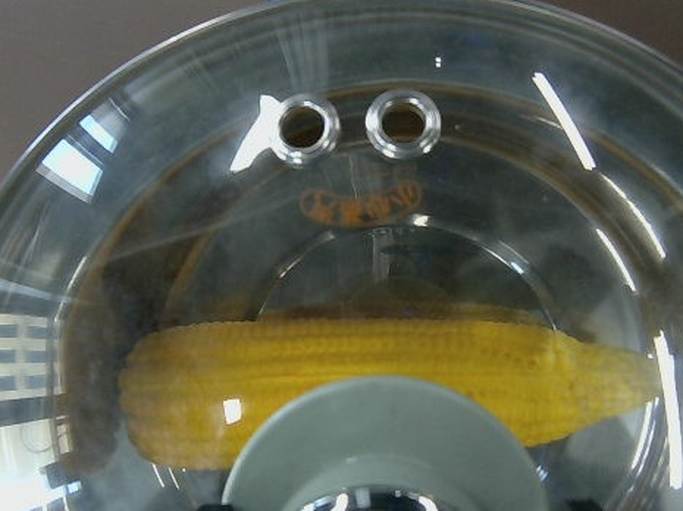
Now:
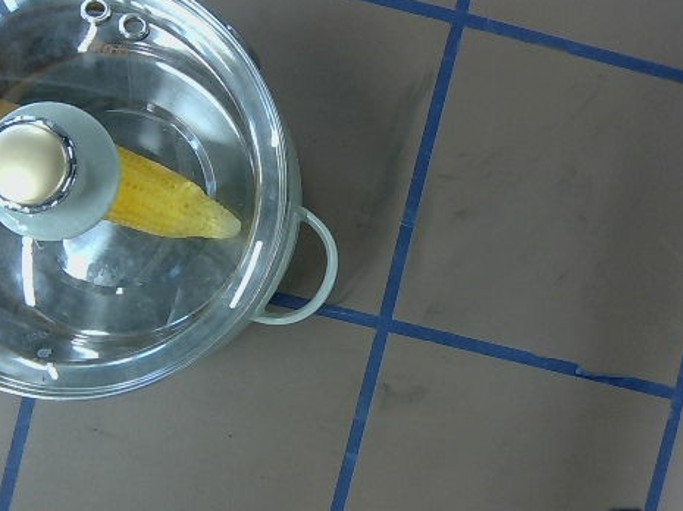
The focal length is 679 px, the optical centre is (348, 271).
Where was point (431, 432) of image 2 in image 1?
out of view
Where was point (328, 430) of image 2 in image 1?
out of view
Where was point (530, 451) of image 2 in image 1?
out of view
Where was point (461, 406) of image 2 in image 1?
out of view
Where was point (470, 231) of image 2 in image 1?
out of view
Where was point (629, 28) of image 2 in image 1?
out of view
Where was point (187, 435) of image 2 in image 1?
out of view
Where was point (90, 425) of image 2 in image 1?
out of view
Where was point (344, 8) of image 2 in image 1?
out of view
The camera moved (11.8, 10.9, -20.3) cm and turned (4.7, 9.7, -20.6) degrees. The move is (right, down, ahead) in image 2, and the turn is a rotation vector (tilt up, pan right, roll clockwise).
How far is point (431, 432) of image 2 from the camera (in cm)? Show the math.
Match in image 1: out of view, so can't triangulate
Estimated depth ~ 51.9 cm
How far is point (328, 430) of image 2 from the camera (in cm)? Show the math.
Match in image 1: out of view, so can't triangulate
Estimated depth ~ 51.6 cm
